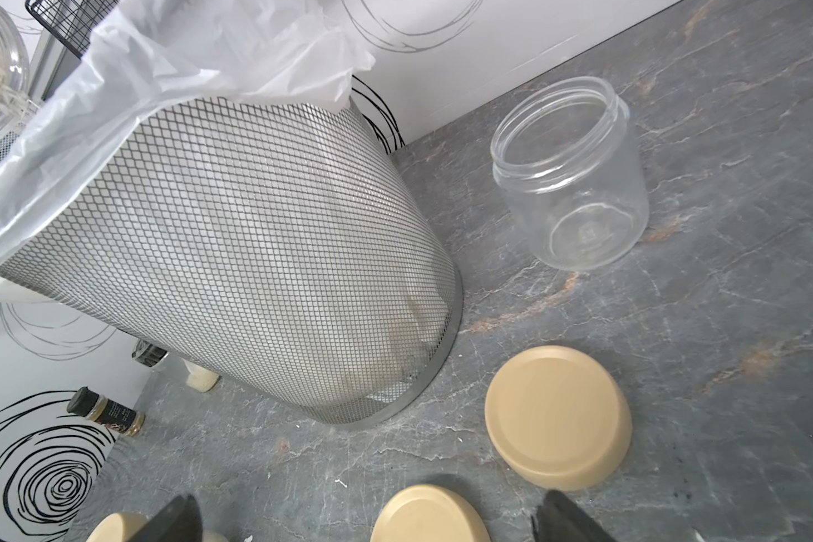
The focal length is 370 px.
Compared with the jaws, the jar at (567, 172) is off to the right.
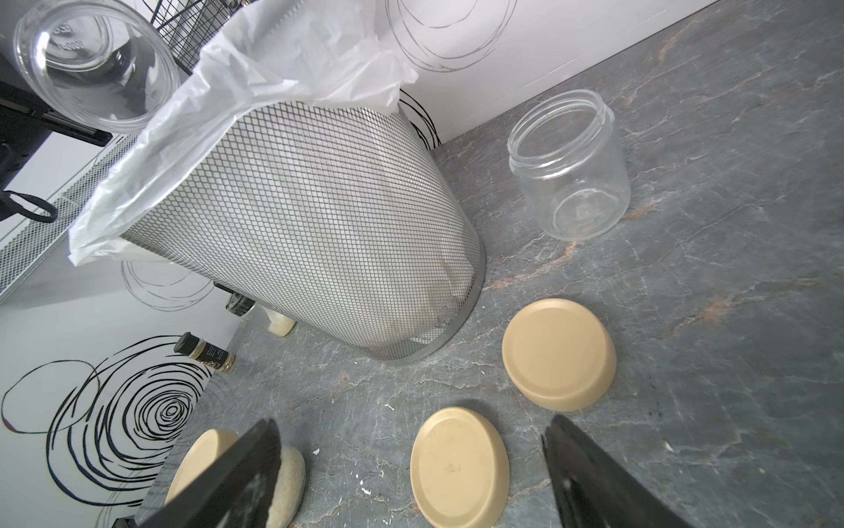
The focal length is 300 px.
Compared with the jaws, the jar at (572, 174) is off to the right.
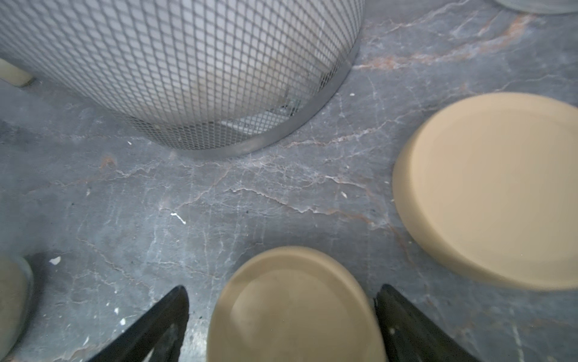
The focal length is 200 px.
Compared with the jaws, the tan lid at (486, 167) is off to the right.
